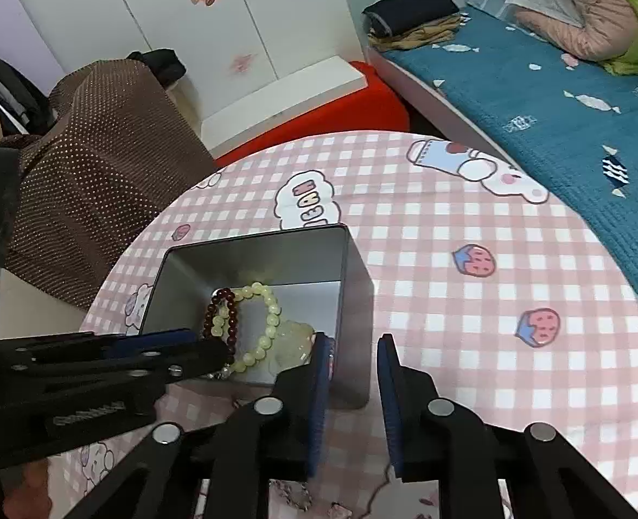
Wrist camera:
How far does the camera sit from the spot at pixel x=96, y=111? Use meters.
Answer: 0.580 m
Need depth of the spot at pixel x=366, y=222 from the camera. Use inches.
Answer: 10.8 in
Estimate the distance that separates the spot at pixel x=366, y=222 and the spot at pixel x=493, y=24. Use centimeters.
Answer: 129.2 cm
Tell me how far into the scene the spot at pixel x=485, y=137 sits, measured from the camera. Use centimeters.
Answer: 69.5 cm
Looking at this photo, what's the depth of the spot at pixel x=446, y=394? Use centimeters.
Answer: 18.1 cm
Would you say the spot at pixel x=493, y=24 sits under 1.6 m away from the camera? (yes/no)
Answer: Yes
